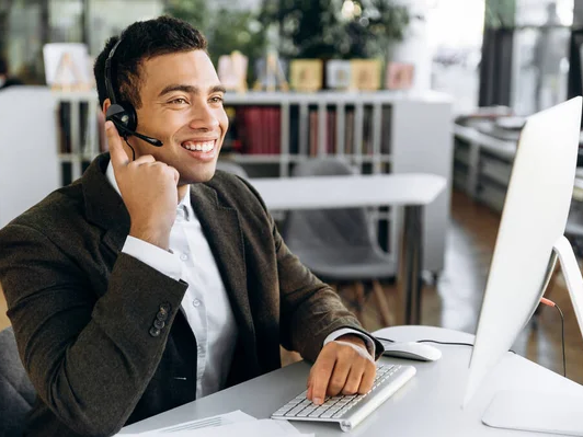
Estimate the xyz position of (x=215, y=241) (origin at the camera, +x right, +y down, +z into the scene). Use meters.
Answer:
(-0.15, 0.05, 1.64)

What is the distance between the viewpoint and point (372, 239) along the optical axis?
385 cm

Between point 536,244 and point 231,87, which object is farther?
point 231,87

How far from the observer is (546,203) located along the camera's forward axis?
111cm

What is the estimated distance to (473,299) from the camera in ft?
15.4

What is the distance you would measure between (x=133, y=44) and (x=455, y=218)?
604 cm

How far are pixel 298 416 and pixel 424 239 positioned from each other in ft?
12.9

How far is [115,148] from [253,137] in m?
3.79

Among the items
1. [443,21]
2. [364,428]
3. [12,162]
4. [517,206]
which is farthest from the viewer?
[443,21]

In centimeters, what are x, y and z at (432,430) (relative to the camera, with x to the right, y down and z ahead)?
(22, 33, 127)

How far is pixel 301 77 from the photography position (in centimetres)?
532

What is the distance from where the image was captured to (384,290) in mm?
4912

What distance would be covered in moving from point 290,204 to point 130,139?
1.86 meters

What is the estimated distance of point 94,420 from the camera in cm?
123

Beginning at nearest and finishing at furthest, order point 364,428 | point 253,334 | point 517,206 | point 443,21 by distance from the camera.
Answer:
point 517,206, point 364,428, point 253,334, point 443,21

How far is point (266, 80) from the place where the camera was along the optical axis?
5.33 m

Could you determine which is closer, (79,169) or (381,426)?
(381,426)

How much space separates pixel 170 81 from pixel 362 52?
4459 mm

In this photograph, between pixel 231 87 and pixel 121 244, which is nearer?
pixel 121 244

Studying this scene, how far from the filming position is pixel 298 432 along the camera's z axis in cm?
124

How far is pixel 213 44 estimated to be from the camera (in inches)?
284

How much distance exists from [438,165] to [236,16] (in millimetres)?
3278

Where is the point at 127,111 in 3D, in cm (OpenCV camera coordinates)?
(-29, -19, 146)
